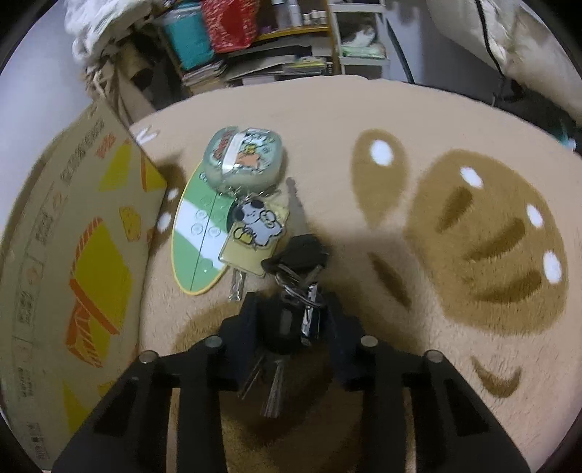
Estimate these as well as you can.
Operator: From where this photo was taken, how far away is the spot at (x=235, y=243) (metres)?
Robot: ~0.136 m
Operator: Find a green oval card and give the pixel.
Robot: (x=198, y=233)
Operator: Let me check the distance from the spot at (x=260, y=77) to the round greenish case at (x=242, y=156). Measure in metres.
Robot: ~0.909 m
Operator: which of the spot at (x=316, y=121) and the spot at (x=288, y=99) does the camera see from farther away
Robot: the spot at (x=288, y=99)
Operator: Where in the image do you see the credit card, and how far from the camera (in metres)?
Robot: not in view
